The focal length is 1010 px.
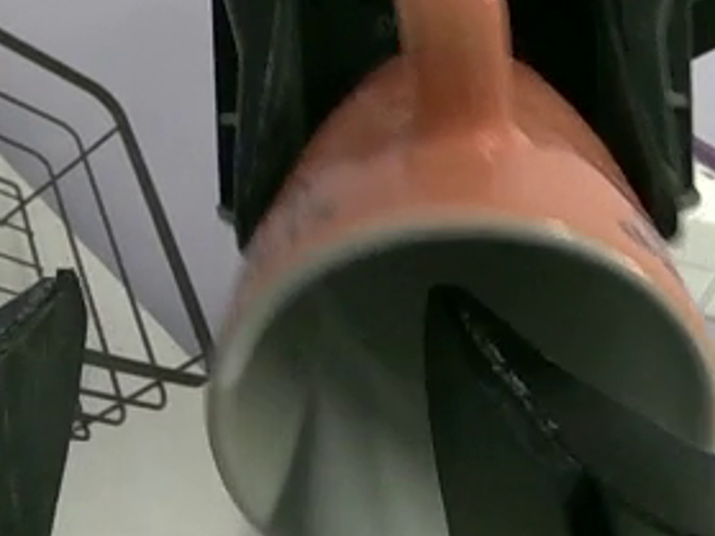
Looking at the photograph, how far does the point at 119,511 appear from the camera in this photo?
61.2cm

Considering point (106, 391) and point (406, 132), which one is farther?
point (106, 391)

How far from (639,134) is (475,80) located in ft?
0.164

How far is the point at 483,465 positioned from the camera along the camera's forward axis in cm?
11.0

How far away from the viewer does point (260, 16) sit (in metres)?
0.191

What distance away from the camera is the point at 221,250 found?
31.97 inches

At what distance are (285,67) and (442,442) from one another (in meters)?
0.081

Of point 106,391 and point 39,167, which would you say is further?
point 39,167

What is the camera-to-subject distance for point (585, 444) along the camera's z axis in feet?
0.295

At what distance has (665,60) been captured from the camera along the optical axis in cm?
17.9

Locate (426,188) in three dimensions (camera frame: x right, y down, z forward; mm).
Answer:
(8, -10, 121)

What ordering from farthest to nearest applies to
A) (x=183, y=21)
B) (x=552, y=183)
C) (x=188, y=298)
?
1. (x=183, y=21)
2. (x=188, y=298)
3. (x=552, y=183)

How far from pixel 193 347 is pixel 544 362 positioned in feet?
2.326

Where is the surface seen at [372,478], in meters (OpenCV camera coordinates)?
(0.002, 0.031, 0.153)

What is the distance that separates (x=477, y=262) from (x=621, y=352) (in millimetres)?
25

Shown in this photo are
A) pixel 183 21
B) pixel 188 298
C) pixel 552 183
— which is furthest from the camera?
pixel 183 21

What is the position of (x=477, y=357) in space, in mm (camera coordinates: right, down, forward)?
(13, 10, 116)

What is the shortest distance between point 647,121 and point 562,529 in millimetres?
104

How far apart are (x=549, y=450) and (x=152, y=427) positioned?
63.4cm

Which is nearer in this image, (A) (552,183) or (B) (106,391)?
(A) (552,183)

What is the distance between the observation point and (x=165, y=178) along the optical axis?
2.615 ft

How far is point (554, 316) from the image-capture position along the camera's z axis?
15.1cm

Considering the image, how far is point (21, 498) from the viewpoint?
11.8 cm
